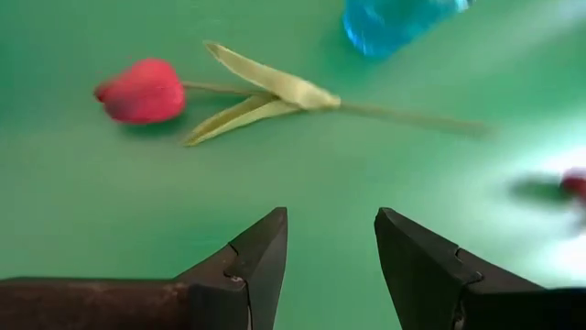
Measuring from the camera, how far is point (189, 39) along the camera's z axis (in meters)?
0.212

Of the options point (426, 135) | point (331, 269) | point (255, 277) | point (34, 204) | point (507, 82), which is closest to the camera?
point (255, 277)

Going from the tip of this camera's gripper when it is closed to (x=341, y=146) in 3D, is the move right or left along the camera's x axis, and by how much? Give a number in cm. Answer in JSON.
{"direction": "right", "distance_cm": 2.6}

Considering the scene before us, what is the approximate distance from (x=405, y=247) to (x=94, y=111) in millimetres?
202

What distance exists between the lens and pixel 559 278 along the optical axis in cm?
28.5

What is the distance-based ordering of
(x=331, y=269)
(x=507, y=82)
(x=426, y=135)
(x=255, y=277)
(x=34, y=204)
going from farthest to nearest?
(x=507, y=82)
(x=426, y=135)
(x=331, y=269)
(x=34, y=204)
(x=255, y=277)

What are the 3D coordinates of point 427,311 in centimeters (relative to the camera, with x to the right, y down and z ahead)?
(2.8, 3.0, 6.2)

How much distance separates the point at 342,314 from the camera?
21.8cm

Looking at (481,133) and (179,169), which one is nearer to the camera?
(179,169)

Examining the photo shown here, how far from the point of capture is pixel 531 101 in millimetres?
308

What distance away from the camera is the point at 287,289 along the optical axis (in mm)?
209

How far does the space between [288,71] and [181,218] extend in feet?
0.438

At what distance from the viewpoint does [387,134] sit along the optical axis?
25.0 centimetres

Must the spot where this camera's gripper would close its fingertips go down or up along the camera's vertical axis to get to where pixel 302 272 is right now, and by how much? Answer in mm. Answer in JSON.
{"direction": "down", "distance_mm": 56}

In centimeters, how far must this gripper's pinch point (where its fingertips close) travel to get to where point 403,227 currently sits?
3.2

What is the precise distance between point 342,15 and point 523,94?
211 millimetres

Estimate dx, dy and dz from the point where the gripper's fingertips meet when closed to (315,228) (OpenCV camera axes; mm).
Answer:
(5, 26, 111)

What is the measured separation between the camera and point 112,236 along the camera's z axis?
7.17 inches

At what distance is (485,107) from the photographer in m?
0.288

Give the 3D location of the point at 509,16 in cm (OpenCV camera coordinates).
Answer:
(23.0, -16.3, 31.6)

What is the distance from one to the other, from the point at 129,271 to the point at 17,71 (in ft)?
0.458

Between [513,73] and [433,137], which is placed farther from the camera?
[513,73]

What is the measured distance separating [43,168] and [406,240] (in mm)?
206

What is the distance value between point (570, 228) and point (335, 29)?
30.7 centimetres

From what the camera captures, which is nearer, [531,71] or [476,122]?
[476,122]

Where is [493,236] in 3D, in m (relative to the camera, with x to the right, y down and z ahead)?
(0.180, 0.063, 0.268)

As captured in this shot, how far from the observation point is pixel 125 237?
0.184 meters
